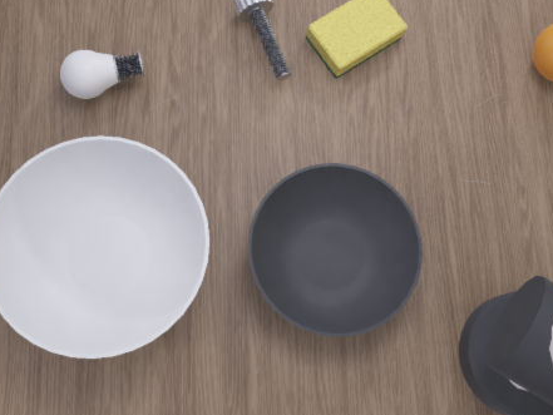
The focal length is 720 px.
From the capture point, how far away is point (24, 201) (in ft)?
2.072

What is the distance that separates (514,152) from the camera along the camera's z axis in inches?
28.45

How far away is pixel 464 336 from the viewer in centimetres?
66.1

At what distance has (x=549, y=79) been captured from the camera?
724mm

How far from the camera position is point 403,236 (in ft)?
2.189

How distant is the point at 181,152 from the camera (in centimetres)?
69.6

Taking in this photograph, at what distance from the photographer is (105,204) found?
2.206 feet

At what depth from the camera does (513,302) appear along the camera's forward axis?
611 mm

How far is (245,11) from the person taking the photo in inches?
27.85
